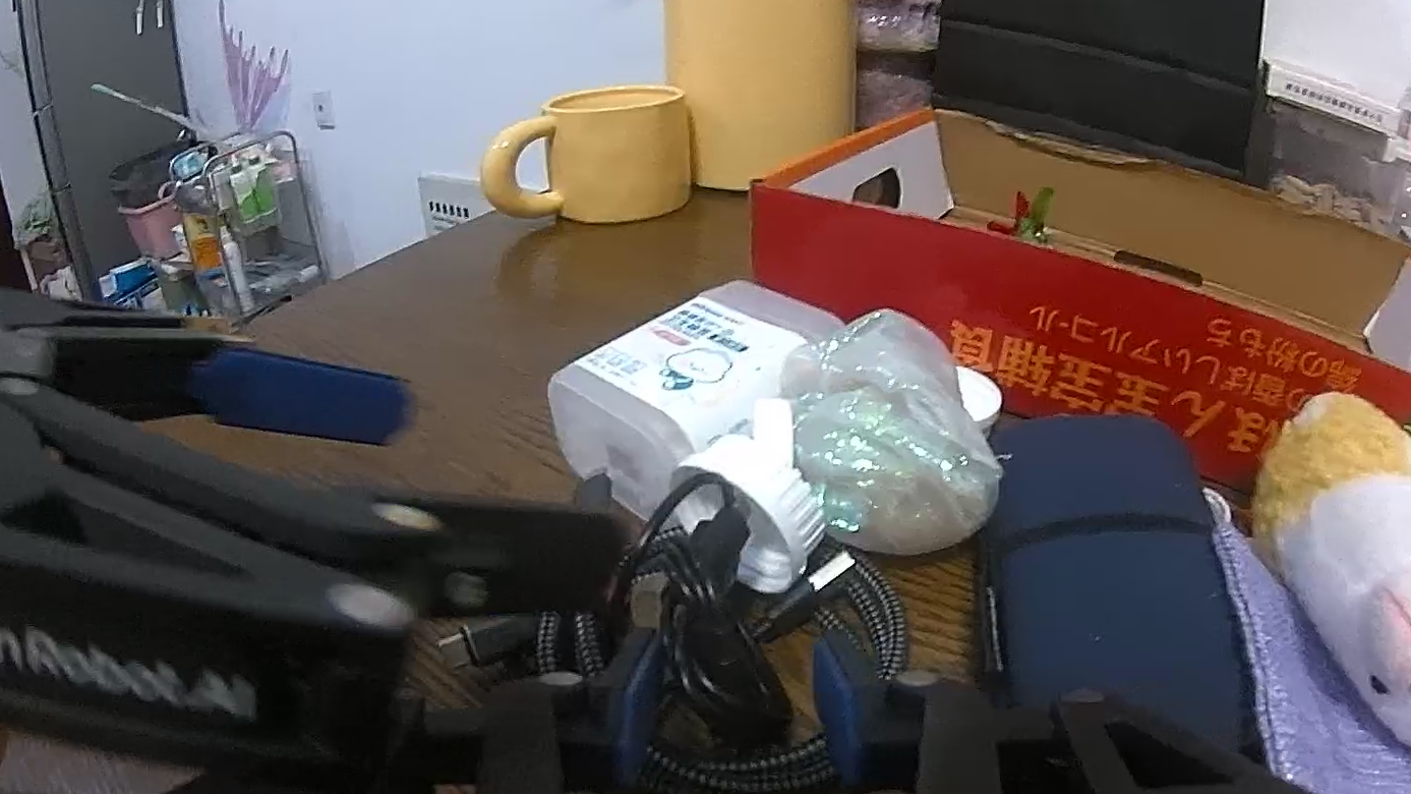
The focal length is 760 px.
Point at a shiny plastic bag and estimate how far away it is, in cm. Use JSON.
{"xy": [894, 457], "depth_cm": 18.8}
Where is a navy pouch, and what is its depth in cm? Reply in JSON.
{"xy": [1098, 563], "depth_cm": 16.7}
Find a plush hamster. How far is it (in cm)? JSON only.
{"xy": [1368, 521], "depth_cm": 13.5}
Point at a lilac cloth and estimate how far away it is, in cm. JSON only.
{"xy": [1330, 747], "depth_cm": 11.2}
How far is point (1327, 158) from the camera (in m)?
0.376
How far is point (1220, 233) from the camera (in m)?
0.375
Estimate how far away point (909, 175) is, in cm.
41.1
